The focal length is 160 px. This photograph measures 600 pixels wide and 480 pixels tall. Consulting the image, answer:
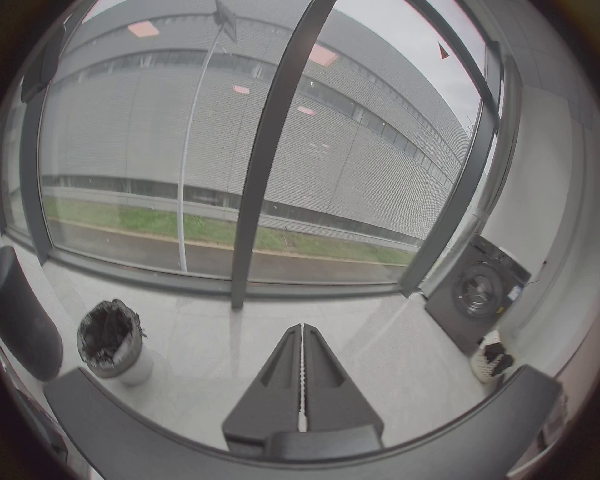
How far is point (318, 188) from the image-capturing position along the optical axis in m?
0.745

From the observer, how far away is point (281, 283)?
39.14 inches

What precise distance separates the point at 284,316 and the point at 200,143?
910 mm

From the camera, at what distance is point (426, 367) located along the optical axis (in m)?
0.707

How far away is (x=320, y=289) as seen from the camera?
1062 millimetres

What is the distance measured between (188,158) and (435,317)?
214.0 cm

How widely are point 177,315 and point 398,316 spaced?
1469 millimetres

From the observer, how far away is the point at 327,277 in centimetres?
110.5

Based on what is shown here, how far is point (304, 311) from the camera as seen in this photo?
0.918 metres

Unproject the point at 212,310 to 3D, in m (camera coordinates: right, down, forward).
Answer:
(-0.442, 0.352, 0.717)

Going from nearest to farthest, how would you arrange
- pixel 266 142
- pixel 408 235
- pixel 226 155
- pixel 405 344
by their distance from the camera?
pixel 266 142, pixel 226 155, pixel 405 344, pixel 408 235

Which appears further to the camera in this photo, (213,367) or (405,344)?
(405,344)

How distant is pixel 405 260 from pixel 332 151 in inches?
46.48

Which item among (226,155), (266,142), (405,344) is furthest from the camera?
(405,344)

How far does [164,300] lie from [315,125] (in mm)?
1073

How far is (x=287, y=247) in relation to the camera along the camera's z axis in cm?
87.9

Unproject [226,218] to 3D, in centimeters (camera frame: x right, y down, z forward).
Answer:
(-33.7, -10.2, 69.9)

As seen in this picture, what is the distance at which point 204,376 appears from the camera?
0.449 metres

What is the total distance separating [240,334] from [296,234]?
56.4cm

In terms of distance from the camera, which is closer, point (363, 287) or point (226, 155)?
point (226, 155)

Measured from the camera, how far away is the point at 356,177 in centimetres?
76.2

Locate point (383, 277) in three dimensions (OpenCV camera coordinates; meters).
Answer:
(0.742, 0.324, 1.323)

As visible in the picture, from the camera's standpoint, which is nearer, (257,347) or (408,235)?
(257,347)
